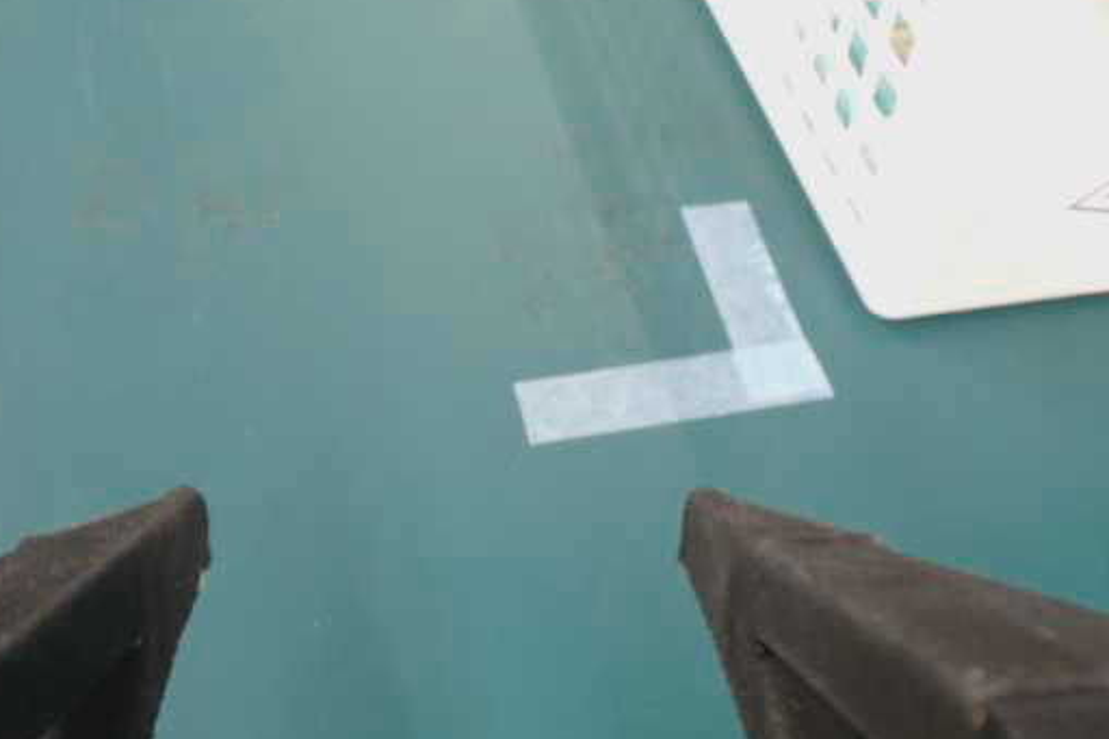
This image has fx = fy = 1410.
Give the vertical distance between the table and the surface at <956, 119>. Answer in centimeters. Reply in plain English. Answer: Its height is 6.3 centimetres.
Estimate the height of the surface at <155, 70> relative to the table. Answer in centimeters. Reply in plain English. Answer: It's 0.0 centimetres up.
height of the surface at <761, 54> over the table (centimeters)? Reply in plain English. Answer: It's 1.6 centimetres up.
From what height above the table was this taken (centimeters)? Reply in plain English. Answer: It's 24.8 centimetres up.
